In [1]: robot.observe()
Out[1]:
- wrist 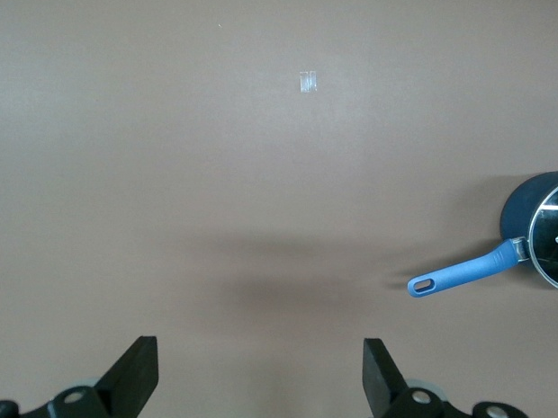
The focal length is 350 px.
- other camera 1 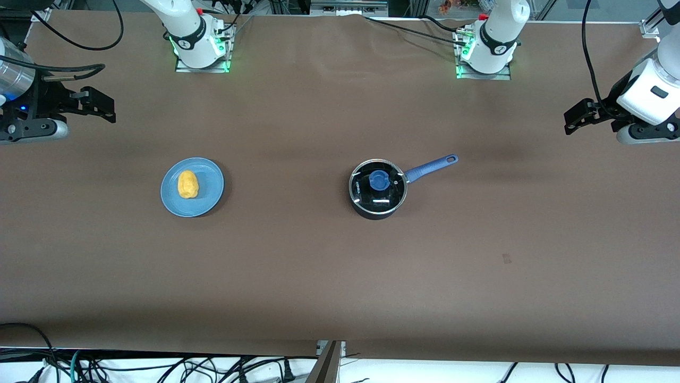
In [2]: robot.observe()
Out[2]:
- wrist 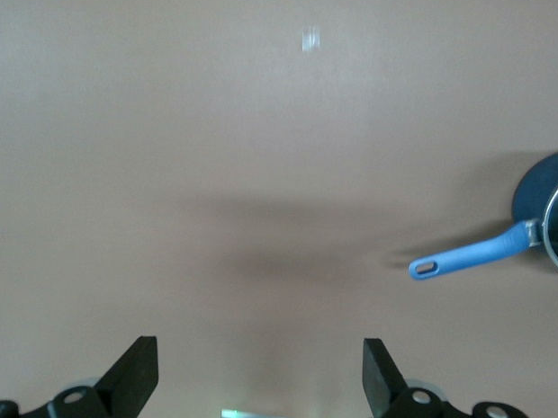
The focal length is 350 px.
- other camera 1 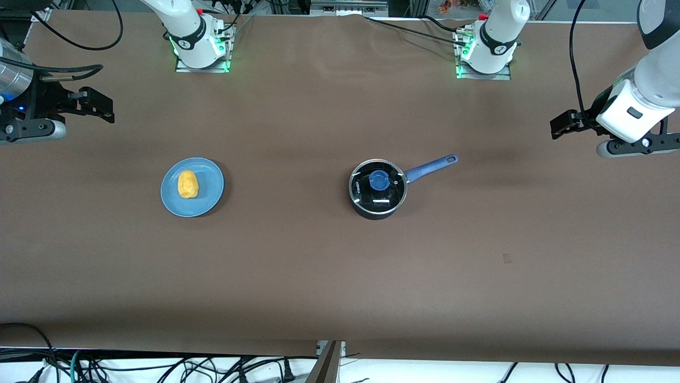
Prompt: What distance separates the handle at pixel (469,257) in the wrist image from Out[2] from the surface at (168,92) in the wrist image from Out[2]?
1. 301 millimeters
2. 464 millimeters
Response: 2

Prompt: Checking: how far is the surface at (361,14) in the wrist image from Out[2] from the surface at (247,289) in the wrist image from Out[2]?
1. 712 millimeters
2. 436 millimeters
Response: 2

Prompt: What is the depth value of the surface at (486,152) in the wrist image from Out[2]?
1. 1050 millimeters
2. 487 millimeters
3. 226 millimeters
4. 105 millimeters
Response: 2

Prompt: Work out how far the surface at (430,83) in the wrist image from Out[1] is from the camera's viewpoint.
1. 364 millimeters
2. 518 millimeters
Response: 2

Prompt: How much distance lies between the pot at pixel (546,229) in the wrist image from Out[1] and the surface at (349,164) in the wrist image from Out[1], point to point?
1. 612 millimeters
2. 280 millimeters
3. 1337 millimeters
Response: 2

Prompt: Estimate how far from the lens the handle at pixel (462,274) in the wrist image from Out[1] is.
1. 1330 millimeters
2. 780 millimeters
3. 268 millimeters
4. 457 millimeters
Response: 4

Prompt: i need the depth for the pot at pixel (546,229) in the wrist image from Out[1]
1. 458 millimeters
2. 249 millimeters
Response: 1

